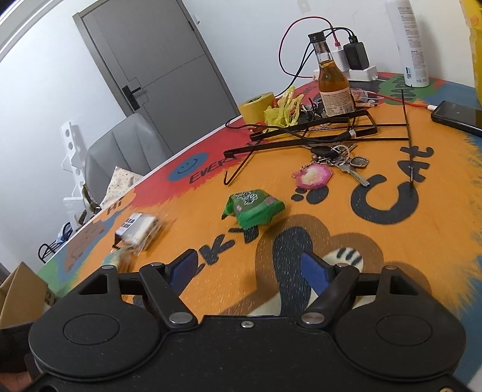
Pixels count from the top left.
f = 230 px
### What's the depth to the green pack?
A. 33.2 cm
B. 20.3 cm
B

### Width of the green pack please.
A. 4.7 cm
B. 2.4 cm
A

